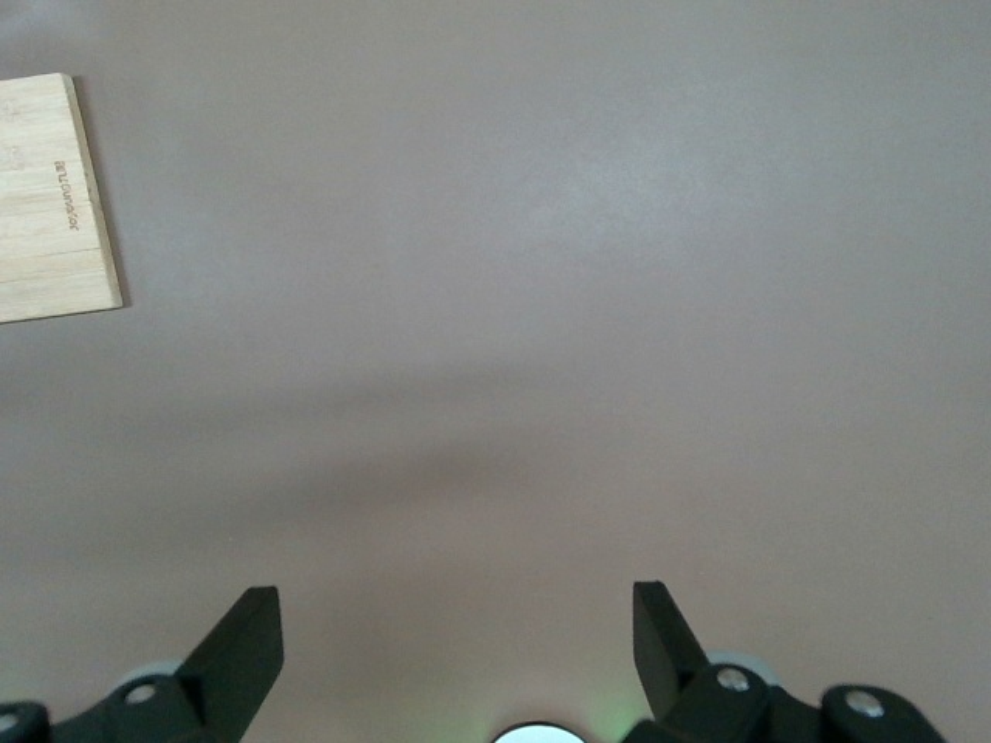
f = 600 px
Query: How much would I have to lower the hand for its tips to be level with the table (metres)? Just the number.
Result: 0.485
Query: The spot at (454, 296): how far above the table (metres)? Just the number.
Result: 0.000
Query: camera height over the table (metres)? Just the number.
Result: 0.635
